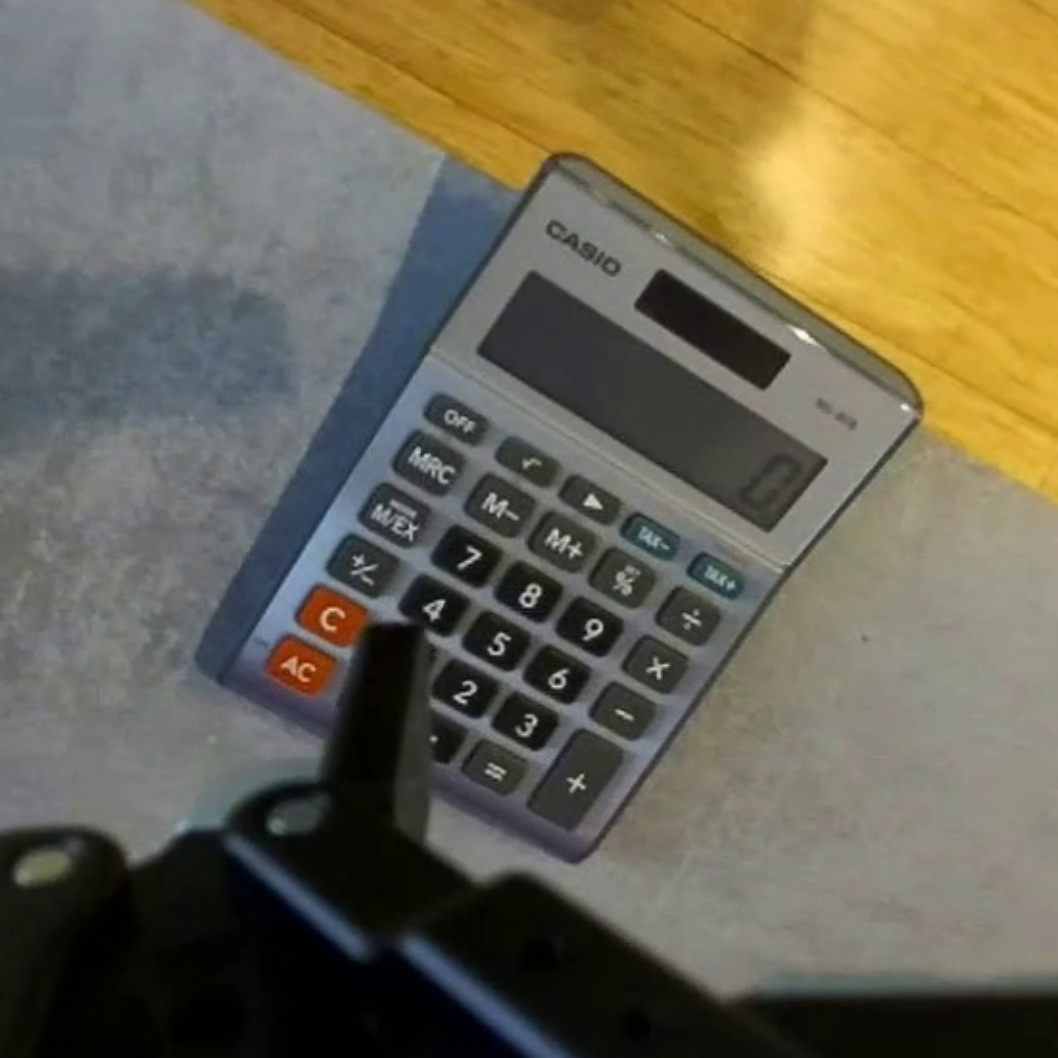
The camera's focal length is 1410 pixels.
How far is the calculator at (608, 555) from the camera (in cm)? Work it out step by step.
True size ≈ 10.1 cm
Edge pixels: (388, 409), (738, 642)
Size in the image = √((738 - 388)² + (642 - 409)²) = 420 px
Depth = focal length · true size / size in the image = 1410 · 10.1 / 420 = 33.9 cm
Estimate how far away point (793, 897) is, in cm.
37.9
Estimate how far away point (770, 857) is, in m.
0.375
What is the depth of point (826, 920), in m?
0.382
